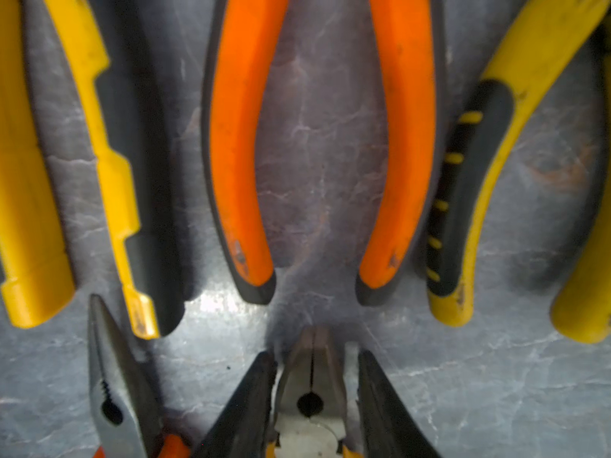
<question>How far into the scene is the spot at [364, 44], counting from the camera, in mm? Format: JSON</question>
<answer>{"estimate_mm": 65}</answer>
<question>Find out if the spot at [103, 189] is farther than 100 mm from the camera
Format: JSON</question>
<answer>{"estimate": false}</answer>
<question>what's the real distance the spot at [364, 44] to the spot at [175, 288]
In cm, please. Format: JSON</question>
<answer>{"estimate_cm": 8.5}</answer>
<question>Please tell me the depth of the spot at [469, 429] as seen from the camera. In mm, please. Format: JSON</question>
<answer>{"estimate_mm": 105}</answer>
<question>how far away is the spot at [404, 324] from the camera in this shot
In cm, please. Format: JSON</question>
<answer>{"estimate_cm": 9.1}</answer>
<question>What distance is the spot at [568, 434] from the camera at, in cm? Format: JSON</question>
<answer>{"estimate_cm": 10.3}</answer>
